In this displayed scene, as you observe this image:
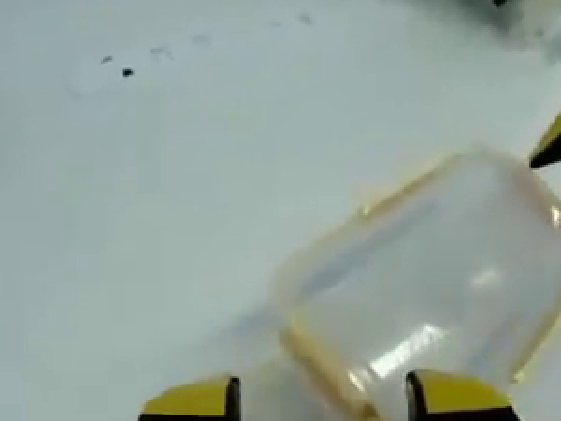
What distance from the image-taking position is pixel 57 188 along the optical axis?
249 millimetres

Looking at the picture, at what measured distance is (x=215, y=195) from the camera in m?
0.26

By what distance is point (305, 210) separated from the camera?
0.26m

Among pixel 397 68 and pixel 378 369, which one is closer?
pixel 378 369

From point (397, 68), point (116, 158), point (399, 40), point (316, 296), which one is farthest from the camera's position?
point (399, 40)

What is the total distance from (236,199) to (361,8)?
13.03 inches

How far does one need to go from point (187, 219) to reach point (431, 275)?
0.530 ft

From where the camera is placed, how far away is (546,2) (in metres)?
0.42

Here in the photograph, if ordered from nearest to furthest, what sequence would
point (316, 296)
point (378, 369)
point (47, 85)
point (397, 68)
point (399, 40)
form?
point (378, 369), point (316, 296), point (47, 85), point (397, 68), point (399, 40)

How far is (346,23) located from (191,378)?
1.295 feet

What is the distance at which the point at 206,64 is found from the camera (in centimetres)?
34.0

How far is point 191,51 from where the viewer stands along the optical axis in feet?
1.15

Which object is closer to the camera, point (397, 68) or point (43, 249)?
point (43, 249)

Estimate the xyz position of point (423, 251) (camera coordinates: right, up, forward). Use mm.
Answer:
(96, -29, 256)

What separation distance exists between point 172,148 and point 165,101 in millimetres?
52

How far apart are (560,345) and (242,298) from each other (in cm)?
22.5

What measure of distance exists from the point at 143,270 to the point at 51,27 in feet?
1.07

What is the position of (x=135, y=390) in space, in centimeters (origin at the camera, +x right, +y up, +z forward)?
(-7.9, -9.5, 18.6)

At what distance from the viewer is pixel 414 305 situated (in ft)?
0.77

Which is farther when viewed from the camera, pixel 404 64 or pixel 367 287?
pixel 404 64

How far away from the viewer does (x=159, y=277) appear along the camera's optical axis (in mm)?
225

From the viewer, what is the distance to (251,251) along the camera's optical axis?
24.2cm

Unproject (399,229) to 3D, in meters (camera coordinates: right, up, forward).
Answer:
(0.081, -0.013, 0.264)
